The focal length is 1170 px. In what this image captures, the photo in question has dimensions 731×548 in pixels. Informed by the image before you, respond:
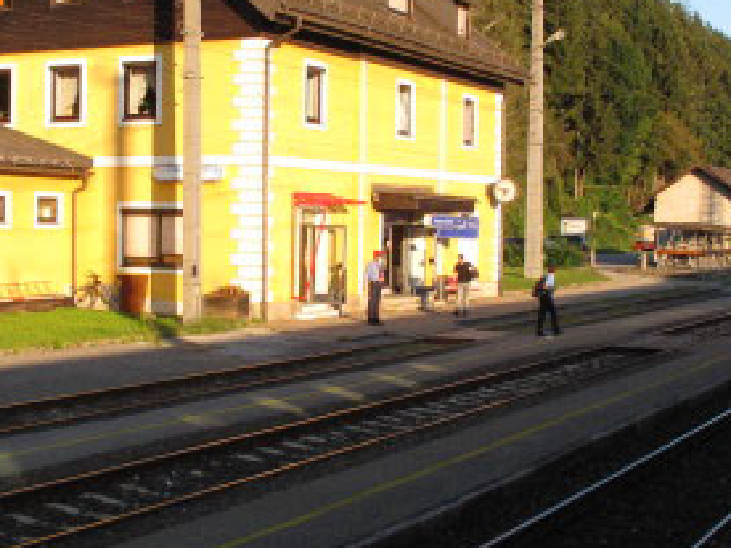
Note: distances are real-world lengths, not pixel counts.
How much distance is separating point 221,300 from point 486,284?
1316 cm

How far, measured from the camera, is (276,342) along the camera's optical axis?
24.0m

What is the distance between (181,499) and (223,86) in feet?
63.6

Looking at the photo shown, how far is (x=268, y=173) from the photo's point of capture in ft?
92.5

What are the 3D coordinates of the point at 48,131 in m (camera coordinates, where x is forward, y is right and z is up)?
(30.99, -8.52, 3.85)

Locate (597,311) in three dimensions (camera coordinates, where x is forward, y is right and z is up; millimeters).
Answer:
(34027, 6526, -1043)

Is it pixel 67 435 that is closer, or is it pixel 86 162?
pixel 67 435

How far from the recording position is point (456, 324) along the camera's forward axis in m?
29.0

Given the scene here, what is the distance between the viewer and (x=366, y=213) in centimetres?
3241

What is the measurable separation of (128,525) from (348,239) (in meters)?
22.3

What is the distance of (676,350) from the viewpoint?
78.3 feet

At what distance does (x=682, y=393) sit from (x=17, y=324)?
13.7 metres

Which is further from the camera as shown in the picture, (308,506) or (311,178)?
(311,178)

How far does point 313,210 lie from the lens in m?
30.2

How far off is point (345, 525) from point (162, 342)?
47.9 ft

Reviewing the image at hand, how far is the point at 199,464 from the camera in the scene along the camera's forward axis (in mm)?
12088

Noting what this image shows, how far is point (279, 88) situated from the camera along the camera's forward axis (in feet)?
93.4

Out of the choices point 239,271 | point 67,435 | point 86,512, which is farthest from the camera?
point 239,271

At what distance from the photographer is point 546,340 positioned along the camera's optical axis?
25.4m

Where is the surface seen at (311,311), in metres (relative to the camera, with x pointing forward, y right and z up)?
(29.28, -1.37, -0.92)

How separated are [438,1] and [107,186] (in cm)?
1445

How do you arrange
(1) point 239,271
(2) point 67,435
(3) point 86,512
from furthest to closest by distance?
(1) point 239,271, (2) point 67,435, (3) point 86,512

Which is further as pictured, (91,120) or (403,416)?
(91,120)
